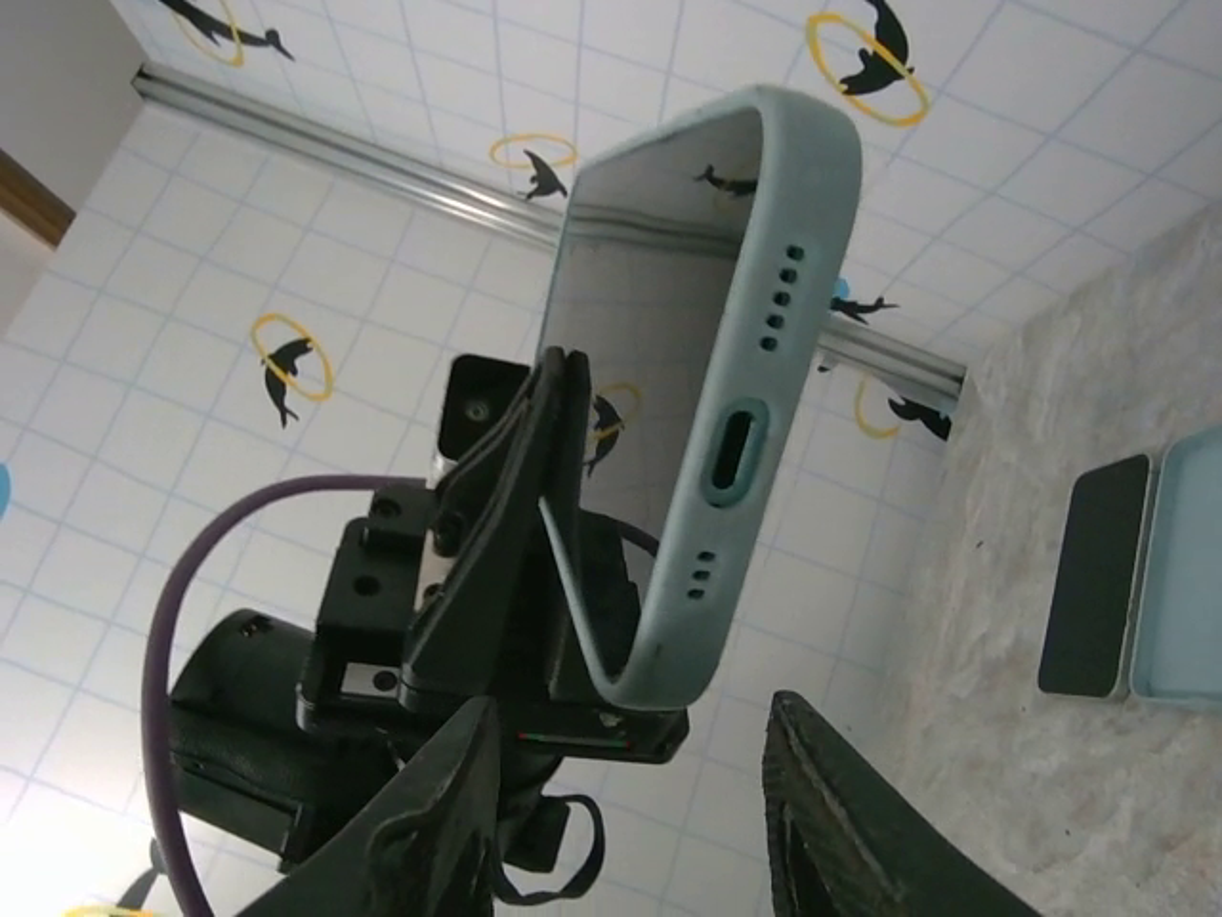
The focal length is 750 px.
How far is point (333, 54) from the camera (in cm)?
68.7
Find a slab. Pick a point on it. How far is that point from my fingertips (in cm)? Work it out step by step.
Where the fingertips would meet: at (634, 732), depth: about 9.5 cm
Slab: at (1098, 602), depth: about 43.0 cm
Ahead = object depth - fingertip depth = 43.0 - 9.5 = 33.5 cm
Right of the fingertips: about 27.7 cm
Down from the fingertips: about 4.8 cm
Straight-line distance = sqrt(ahead^2 + right^2 + down^2) = sqrt(33.5^2 + 27.7^2 + 4.8^2) = 43.7 cm
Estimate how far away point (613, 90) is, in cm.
60.5
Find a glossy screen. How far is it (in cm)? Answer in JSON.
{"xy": [640, 249], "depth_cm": 12.6}
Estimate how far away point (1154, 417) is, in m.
0.46
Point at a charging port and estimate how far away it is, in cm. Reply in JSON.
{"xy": [736, 459], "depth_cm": 7.9}
